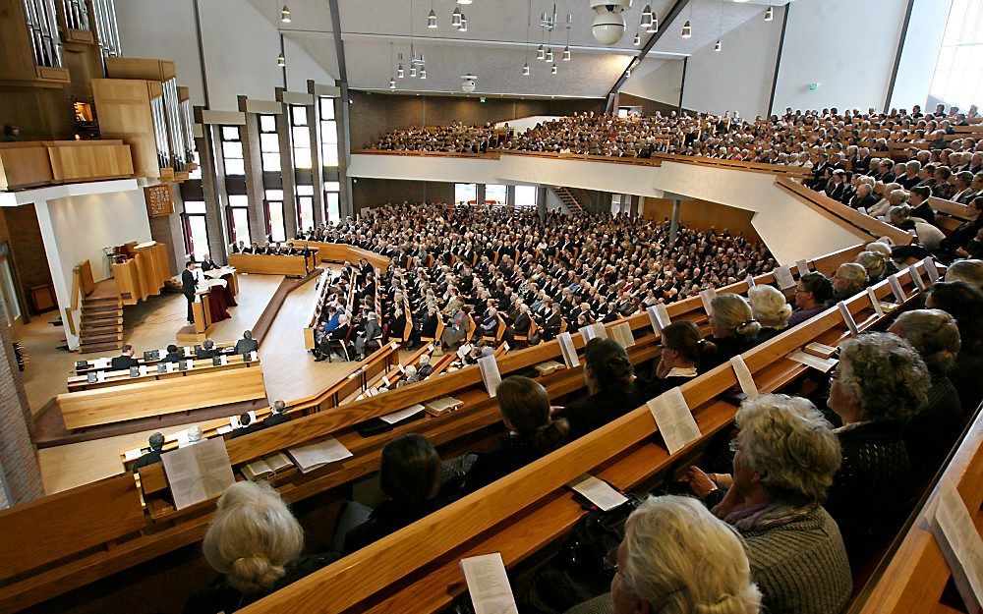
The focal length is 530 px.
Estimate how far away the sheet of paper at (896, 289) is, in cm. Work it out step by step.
Edges: (891, 275), (903, 303)
Real size ≈ 21.9 cm
Apparent size = sqrt((903 - 891)^2 + (303 - 275)^2) = 30 px
Distance from the camera = focal length * real size / apparent size = 530 * 21.9 / 30 = 386.9 cm
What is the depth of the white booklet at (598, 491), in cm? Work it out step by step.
Edges: (569, 485), (628, 500)
Real size ≈ 20.9 cm
Apparent size = sqrt((628 - 569)^2 + (500 - 485)^2) = 61 px
Distance from the camera = focal length * real size / apparent size = 530 * 20.9 / 61 = 181.6 cm
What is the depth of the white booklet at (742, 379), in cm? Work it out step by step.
Edges: (735, 356), (753, 398)
Real size ≈ 21.7 cm
Apparent size = sqrt((753 - 735)^2 + (398 - 356)^2) = 46 px
Distance from the camera = focal length * real size / apparent size = 530 * 21.7 / 46 = 250.0 cm
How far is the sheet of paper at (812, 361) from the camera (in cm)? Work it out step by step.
Edges: (788, 355), (833, 367)
Real size ≈ 24.8 cm
Apparent size = sqrt((833 - 788)^2 + (367 - 355)^2) = 47 px
Distance from the camera = focal length * real size / apparent size = 530 * 24.8 / 47 = 279.7 cm
